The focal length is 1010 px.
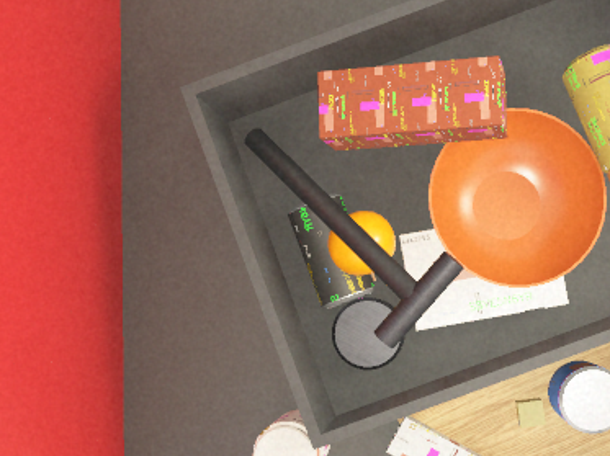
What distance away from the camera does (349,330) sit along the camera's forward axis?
117.0 centimetres

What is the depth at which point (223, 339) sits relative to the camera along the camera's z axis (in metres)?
1.226

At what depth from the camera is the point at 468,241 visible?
111.6cm

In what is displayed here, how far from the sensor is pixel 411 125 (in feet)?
3.339

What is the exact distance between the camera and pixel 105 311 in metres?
1.178

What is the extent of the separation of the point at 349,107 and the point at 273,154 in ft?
0.403

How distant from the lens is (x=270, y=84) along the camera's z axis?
1.136 meters

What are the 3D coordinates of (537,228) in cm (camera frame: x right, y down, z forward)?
(26.1, -0.1, 112.5)

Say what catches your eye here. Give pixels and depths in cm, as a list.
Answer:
- jar (287,453): 106.1 cm
- can (587,396): 106.1 cm

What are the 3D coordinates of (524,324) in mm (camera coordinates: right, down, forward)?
(260, 114, 1180)

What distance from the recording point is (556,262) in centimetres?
109.0

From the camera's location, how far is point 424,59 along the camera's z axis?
3.991ft
